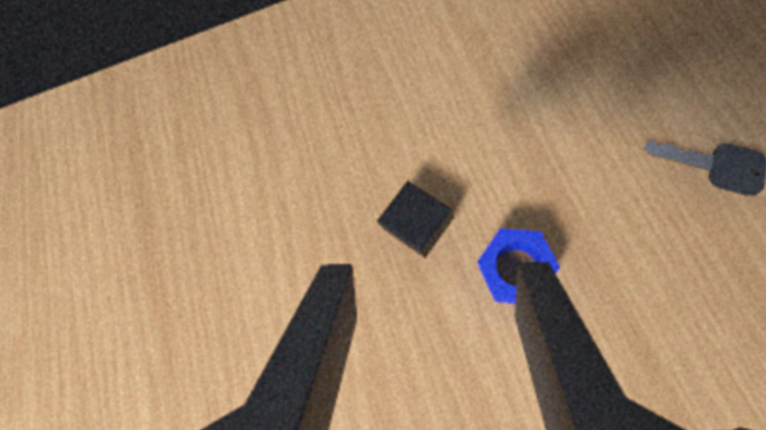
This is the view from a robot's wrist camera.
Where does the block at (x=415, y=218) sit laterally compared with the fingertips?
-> left by 0.9 cm
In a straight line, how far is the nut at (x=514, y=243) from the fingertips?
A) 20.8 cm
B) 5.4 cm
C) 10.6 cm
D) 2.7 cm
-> C
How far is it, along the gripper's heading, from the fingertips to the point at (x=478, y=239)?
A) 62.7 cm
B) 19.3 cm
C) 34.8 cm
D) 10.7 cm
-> D
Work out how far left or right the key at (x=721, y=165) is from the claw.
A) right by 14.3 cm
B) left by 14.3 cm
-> A
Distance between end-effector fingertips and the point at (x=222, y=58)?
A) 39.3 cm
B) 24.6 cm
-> B
